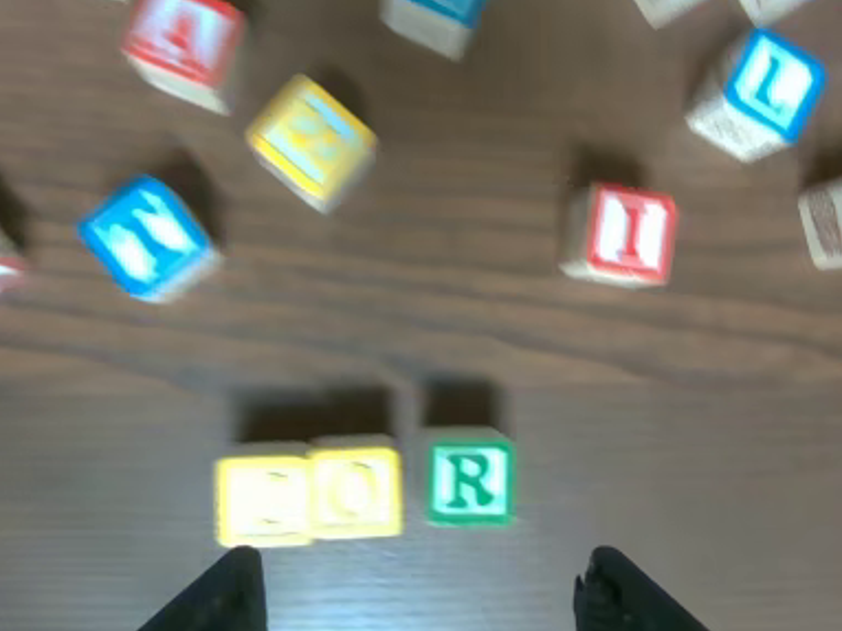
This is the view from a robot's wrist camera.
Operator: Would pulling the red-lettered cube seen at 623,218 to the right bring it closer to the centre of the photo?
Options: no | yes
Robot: no
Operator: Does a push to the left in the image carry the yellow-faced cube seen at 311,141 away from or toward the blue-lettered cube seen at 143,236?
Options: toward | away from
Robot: toward
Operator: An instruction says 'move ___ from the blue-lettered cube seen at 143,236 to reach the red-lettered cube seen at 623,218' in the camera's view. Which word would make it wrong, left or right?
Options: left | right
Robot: left
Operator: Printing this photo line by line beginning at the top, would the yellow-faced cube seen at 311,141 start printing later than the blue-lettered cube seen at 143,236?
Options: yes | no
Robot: no
